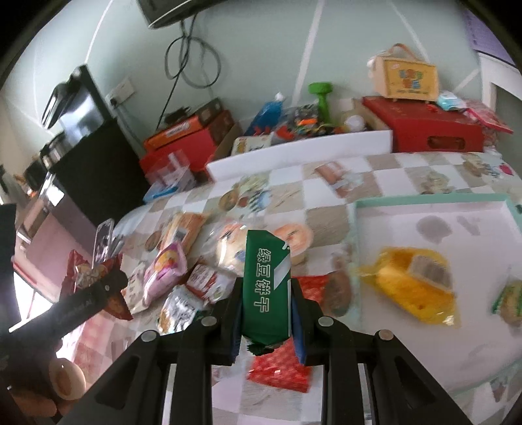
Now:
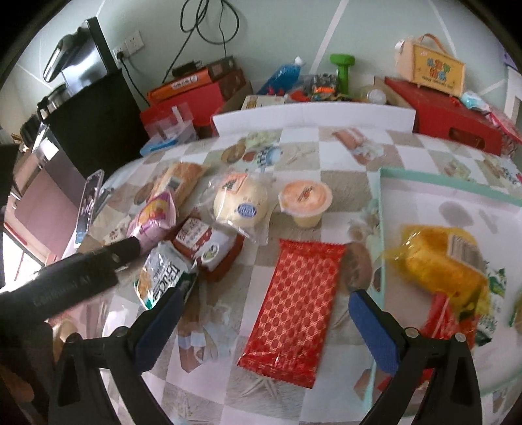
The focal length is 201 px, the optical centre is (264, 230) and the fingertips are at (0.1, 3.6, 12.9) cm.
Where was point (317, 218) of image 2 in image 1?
[301, 256]
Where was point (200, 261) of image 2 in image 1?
[210, 299]
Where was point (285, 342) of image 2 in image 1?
[283, 358]
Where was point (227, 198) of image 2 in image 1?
[226, 247]
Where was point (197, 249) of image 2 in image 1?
[206, 290]
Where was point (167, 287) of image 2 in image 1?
[185, 322]
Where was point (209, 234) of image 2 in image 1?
[215, 277]
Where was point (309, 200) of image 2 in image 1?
[293, 242]
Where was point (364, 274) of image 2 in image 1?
[346, 297]
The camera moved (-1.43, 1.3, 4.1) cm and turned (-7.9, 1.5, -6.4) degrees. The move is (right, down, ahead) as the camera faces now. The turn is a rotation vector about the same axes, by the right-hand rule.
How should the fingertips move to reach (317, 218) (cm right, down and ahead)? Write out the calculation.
In image 1: (301, 256)
Lens distortion: small
Corrected for the turn = (301, 256) rotated by (7.9, -1.5, 6.4) degrees = (294, 232)
Disparity in x = 294 - 317 = -23 px
Pixels from centre = 294 - 264 = 30 px
Depth = (focal length × move right - pixels from centre × move ahead) / disparity = (201 × (-1.43) - 30 × 4.1) / (-23) = (-287.43 - 123) / (-23) = -410.43 / (-23) = 17.8 cm
Right of the camera = (x - centre x) × depth / focal length = (317 - 264) × 17.8 / 201 = 4.7 cm
Down from the camera = (y - centre y) × depth / focal length = (218 - 230) × 17.8 / 201 = -1.1 cm
From the fingertips = (right, down, depth) - fingertips = (4.7, -1.1, 17.8) - (0.1, 3.6, 12.9) = (4.6, -4.7, 4.9) cm
Between the fingers? no
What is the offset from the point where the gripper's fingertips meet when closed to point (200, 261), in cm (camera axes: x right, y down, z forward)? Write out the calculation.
In image 1: (210, 299)
Lens distortion: small
Corrected for the turn = (210, 299) rotated by (7.9, -1.5, 6.4) degrees = (201, 263)
Disparity in y = 263 - 261 = 2 px, too small to triangulate
Depth ≈ 16.9 cm
Right of the camera ≈ -5.6 cm
Down from the camera ≈ 2.7 cm
From the fingertips = (right, down, depth) - fingertips = (-5.6, 2.7, 16.9) - (0.1, 3.6, 12.9) = (-5.7, -0.9, 4.0) cm
Between the fingers? no
